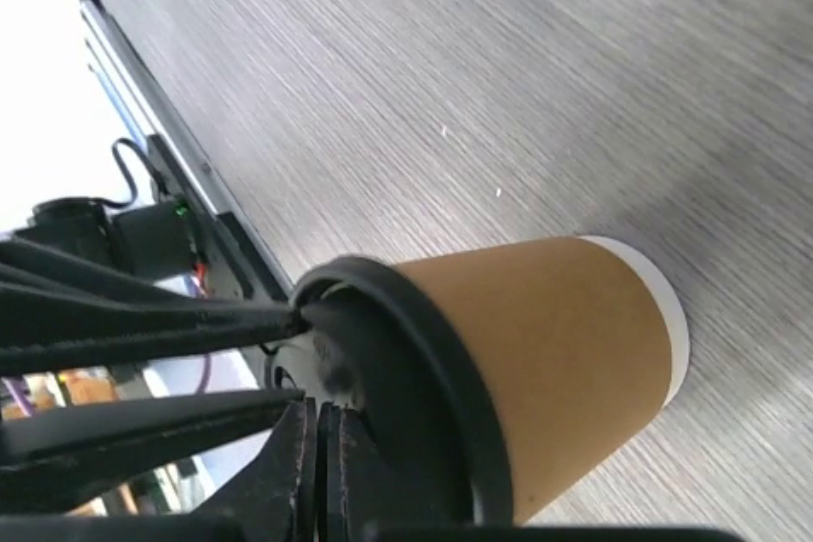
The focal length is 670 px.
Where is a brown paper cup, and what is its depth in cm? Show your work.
Location: (570, 322)
Edge pixels: (518, 244), (615, 449)
Apparent size = √((615 − 518)² + (449 − 244)²) = 227 px
Real size ≈ 5.9 cm
Depth = focal length × real size / apparent size = 670 × 5.9 / 227 = 17.4 cm
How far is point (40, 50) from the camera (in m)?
0.698
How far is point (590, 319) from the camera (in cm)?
16.3
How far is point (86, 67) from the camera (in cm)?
73.7
